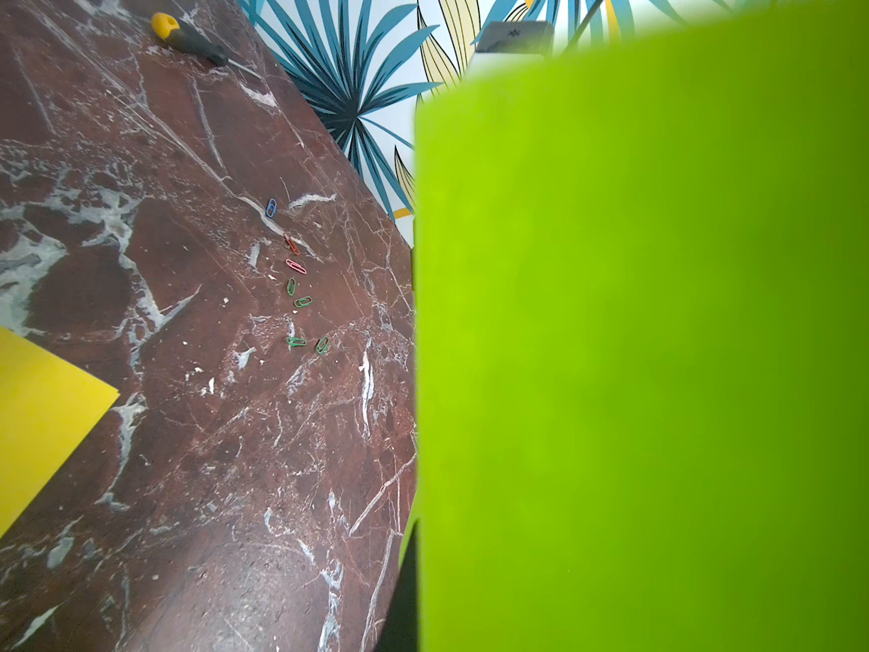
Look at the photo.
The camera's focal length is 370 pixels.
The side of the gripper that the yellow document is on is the left.
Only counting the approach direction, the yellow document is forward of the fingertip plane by 0.088 metres.
